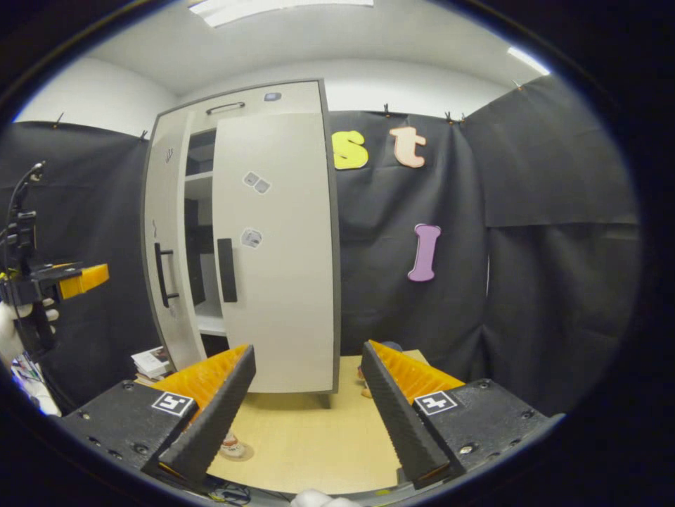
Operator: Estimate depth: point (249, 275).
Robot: 47.3cm.
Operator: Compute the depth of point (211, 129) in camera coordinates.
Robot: 47.1cm.
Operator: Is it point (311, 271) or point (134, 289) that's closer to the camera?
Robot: Point (311, 271).
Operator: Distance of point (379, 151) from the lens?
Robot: 99.6cm.
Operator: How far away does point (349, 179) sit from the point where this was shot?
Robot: 101.4cm.
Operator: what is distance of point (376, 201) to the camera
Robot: 100.9cm.
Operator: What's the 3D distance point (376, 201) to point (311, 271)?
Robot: 65.1cm.
